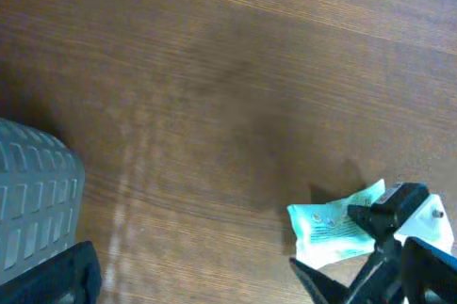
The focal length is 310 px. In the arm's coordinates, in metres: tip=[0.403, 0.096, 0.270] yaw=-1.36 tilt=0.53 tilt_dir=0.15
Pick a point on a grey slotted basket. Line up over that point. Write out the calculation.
Grey slotted basket: at (17, 174)
Where the gripper would land: (242, 192)
Offset right in the picture: about -0.169 m
Offset up in the picture: about 0.023 m
Picture right, in the arm's axes = (cos(yaw), sin(yaw)) = (cos(-1.36), sin(-1.36)) = (0.209, -0.978)
Picture up, in the arm's axes = (-sin(yaw), cos(yaw)) = (0.978, 0.209)
Move = offset right * picture right + offset up * picture up = -0.169 * (0.209, -0.978) + 0.023 * (0.978, 0.209) = (-0.013, 0.170) m
Goal = tip + move = (0.403, 0.096) + (-0.013, 0.170) = (0.390, 0.266) m
Distance to move = sqrt((-0.013)^2 + 0.170^2) = 0.170 m
Lined up before moving (within 0.02 m)? 0.170 >= 0.02, so no
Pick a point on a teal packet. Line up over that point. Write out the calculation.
Teal packet: at (333, 241)
Where the gripper would land: (242, 192)
Offset right in the picture: about 0.100 m
Offset up in the picture: about -0.051 m
Picture right, in the arm's axes = (cos(yaw), sin(yaw)) = (cos(-1.36), sin(-1.36)) = (0.209, -0.978)
Picture up, in the arm's axes = (-sin(yaw), cos(yaw)) = (0.978, 0.209)
Move = offset right * picture right + offset up * picture up = 0.100 * (0.209, -0.978) + (-0.051) * (0.978, 0.209) = (-0.029, -0.108) m
Goal = tip + move = (0.403, 0.096) + (-0.029, -0.108) = (0.374, -0.012) m
Distance to move = sqrt((-0.029)^2 + (-0.108)^2) = 0.112 m
Lined up before moving (within 0.02 m)? 0.112 >= 0.02, so no
